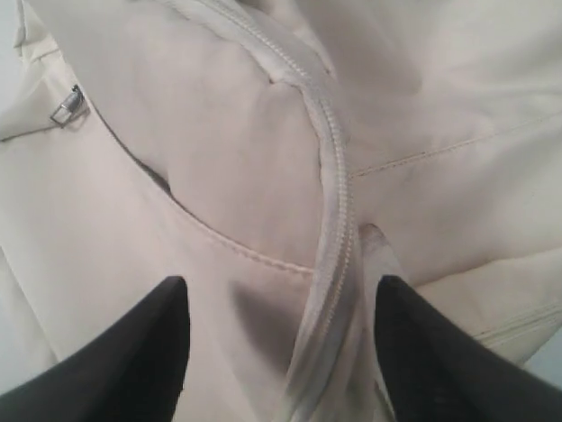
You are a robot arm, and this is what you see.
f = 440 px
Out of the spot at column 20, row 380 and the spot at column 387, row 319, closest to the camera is the spot at column 387, row 319.
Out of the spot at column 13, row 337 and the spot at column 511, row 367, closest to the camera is the spot at column 511, row 367.
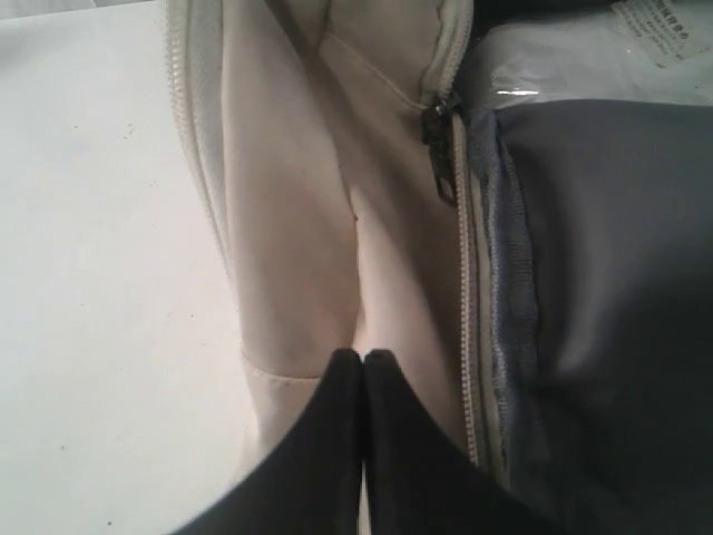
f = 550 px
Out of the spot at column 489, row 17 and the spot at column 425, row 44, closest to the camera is the spot at column 425, row 44.
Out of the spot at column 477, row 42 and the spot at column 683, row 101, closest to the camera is the spot at column 683, row 101.
